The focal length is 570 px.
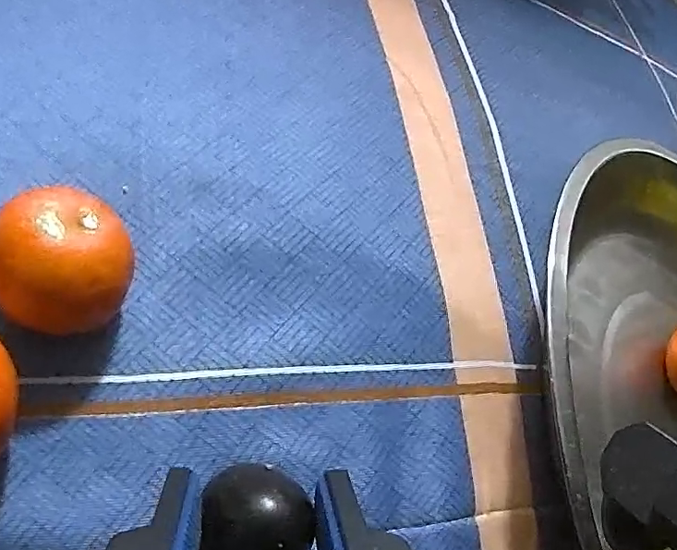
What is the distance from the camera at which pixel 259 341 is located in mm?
153

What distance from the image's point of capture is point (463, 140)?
0.219 meters

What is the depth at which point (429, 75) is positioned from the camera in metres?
0.228

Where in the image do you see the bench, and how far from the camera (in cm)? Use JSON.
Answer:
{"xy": [150, 73], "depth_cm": 17.4}

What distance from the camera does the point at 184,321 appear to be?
0.147 meters

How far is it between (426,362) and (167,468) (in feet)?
0.273

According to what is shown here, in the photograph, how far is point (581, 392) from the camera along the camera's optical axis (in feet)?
0.646

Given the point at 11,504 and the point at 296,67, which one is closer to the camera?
the point at 11,504

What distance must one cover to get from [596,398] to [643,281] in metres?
0.075

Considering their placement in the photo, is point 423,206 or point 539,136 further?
point 539,136

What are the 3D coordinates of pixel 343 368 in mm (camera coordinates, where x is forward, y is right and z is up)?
(159, 2, -26)

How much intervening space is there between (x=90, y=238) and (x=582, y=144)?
0.769 feet

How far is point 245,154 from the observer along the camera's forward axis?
0.174 meters

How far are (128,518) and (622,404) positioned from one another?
7.40 inches

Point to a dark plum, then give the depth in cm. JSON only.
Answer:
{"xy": [258, 519], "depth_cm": 11.3}

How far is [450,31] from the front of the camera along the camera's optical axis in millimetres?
251

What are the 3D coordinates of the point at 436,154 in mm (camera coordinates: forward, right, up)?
(209, 38, 45)

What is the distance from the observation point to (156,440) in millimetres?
131

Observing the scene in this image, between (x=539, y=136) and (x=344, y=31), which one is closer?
(x=344, y=31)
